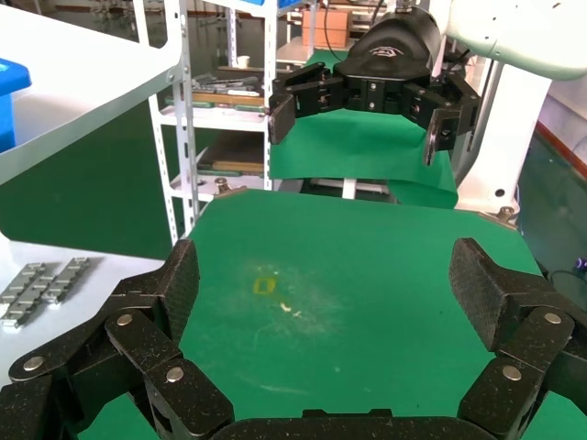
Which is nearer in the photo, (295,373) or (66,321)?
(295,373)

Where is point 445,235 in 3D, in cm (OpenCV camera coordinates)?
(28.3, 2.9, 74.3)

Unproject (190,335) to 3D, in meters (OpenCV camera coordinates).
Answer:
(-0.133, 0.149, 0.514)

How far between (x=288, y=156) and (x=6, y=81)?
1.21m

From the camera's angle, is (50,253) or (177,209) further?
(177,209)

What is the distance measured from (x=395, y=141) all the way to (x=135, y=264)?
98.0cm

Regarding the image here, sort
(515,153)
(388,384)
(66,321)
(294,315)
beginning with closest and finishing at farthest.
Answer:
(388,384) → (294,315) → (66,321) → (515,153)

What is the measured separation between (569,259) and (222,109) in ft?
7.11

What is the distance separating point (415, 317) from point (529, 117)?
1.75 meters

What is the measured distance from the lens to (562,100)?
387.8 cm

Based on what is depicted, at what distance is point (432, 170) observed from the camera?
140.5 centimetres

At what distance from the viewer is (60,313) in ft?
2.27

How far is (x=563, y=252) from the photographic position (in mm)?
2419

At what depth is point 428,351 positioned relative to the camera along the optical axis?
51.2 cm

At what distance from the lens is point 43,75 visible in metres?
0.53

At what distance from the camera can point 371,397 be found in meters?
0.45

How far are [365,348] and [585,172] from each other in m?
3.77

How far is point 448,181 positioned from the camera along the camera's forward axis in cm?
138.4

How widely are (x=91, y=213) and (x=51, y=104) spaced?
2.12 meters

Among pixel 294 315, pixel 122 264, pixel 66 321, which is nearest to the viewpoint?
pixel 294 315

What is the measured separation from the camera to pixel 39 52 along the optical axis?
574 millimetres

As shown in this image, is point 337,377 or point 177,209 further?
point 177,209

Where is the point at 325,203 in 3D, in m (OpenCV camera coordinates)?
(0.064, -0.032, 0.813)
